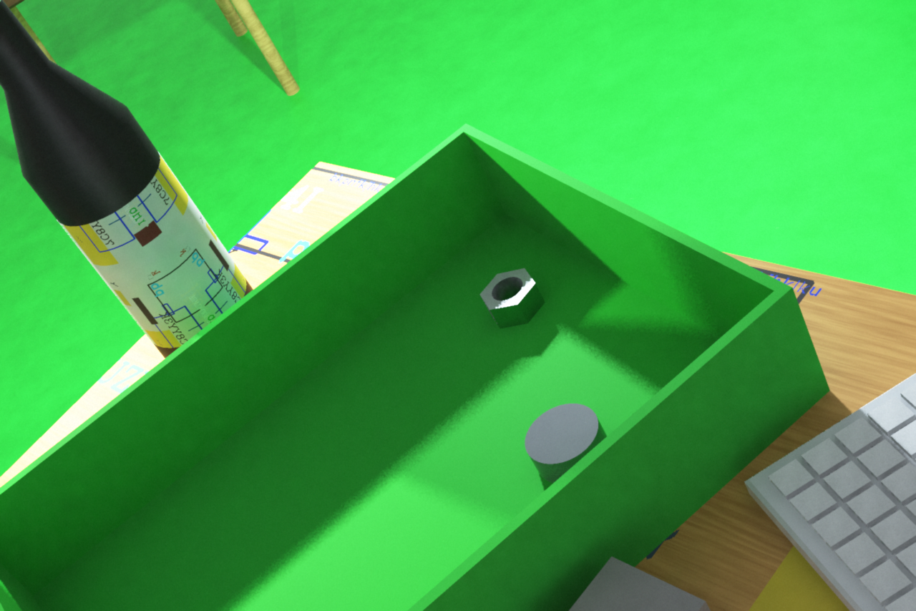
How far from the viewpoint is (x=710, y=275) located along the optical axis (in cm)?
72.4

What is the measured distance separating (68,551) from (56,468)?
0.06 metres

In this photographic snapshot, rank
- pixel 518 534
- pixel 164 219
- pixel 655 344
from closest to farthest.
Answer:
pixel 518 534
pixel 655 344
pixel 164 219

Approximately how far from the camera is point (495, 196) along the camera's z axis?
0.93 metres

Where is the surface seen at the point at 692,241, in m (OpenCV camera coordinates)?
(0.122, -0.033, 0.726)

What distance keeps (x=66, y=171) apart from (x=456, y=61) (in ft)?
5.86

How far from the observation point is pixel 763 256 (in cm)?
183.9

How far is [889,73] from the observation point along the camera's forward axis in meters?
2.01

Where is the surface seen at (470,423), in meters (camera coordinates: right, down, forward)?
(0.007, 0.068, 0.805)

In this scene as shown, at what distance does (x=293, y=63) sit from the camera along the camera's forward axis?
9.297 ft

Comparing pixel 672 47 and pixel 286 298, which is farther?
pixel 672 47

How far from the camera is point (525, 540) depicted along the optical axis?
63.8 centimetres

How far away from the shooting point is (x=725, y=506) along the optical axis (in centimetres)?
68.9

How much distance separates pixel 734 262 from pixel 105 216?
38.4 cm

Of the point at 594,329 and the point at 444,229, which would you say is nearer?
the point at 594,329

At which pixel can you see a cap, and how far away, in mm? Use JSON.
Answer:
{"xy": [562, 438], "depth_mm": 740}

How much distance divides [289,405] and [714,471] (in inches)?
12.04

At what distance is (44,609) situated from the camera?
842mm
